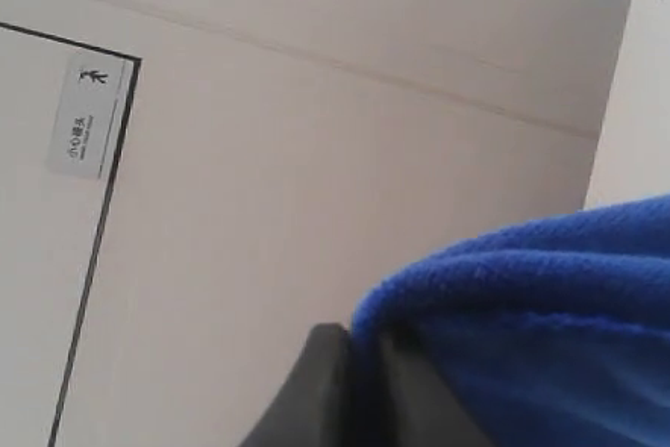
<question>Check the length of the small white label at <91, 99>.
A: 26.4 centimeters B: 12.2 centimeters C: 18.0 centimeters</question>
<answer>B</answer>
